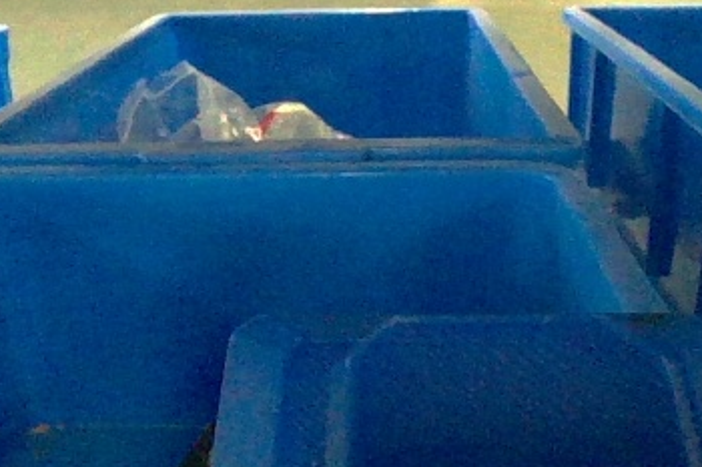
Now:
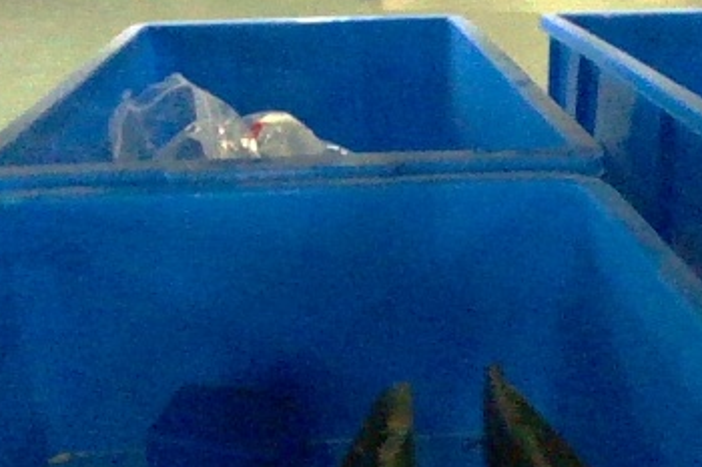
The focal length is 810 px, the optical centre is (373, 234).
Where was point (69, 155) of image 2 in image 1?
[69, 136]
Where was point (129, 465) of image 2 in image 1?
[104, 439]
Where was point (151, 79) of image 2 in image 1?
[165, 67]
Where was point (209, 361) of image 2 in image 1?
[182, 340]
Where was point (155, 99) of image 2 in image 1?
[166, 86]
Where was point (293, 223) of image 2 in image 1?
[263, 205]
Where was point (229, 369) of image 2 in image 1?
[202, 349]
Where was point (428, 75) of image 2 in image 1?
[447, 67]
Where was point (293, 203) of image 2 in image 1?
[262, 185]
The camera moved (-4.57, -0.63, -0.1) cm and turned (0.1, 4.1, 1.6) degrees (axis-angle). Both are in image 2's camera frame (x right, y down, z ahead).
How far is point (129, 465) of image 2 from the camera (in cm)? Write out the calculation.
Match in image 1: (104, 439)
Lens distortion: small
With the camera's turn undone = (104, 439) rotated by (-0.1, -4.1, -1.6) degrees = (44, 454)
Disparity in x = 44 - 129 = -85 px
Pixels from centre = 44 - 373 = -329 px
Depth = (focal length * move right - pixels from centre * move ahead) / disparity = (810 * (-4.57) - (-329) * (-0.1)) / (-85) = (-3701.7 - 32.9) / (-85) = -3734.6 / (-85) = 43.9 cm
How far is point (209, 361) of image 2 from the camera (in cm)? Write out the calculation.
Match in image 1: (182, 340)
Lens distortion: small
With the camera's turn undone = (182, 340) rotated by (-0.1, -4.1, -1.6) degrees = (123, 350)
Disparity in x = 123 - 209 = -86 px
Pixels from centre = 123 - 373 = -250 px
Depth = (focal length * move right - pixels from centre * move ahead) / disparity = (810 * (-4.57) - (-250) * (-0.1)) / (-86) = (-3701.7 - 25) / (-86) = -3726.7 / (-86) = 43.3 cm
